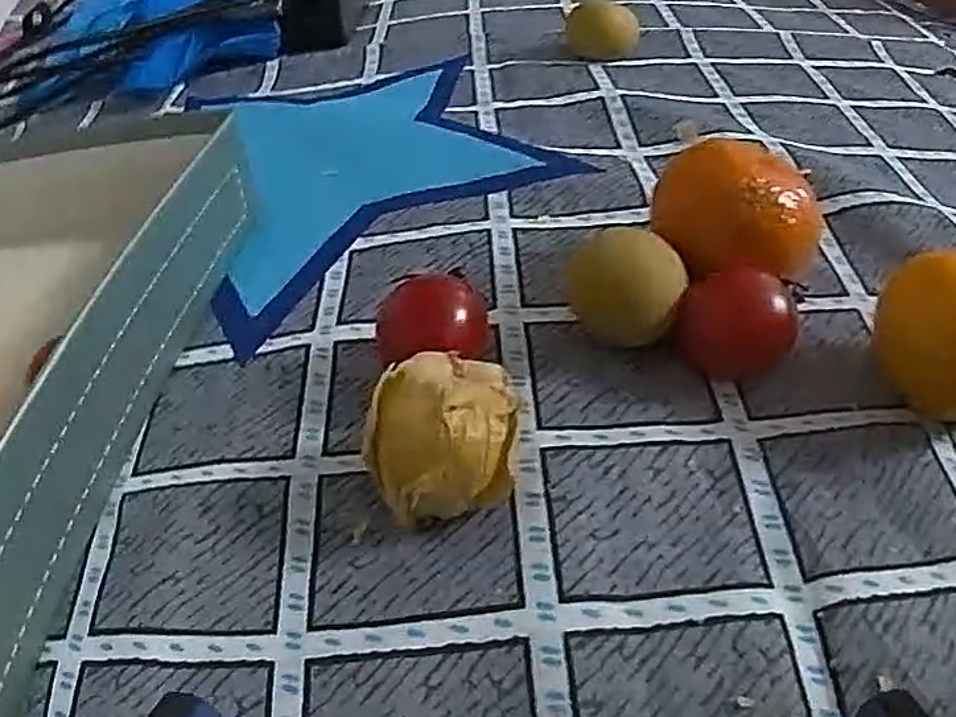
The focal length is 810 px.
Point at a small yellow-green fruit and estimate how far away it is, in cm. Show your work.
Location: (622, 277)
Edges: (567, 287), (687, 287)
Size in the image = 687 - 567 = 120 px
Actual size ≈ 2.4 cm
Depth = focal length * actual size / size in the image = 810 * 2.4 / 120 = 16.2 cm
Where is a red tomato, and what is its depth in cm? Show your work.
Location: (432, 313)
Edges: (377, 322), (486, 311)
Size in the image = sqrt((486 - 377)^2 + (322 - 311)^2) = 110 px
Actual size ≈ 2.2 cm
Depth = focal length * actual size / size in the image = 810 * 2.2 / 110 = 16.2 cm
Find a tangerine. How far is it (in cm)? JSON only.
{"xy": [725, 200], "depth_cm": 16.2}
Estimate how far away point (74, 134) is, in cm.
20.0
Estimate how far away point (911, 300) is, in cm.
14.4
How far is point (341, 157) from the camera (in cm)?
23.5
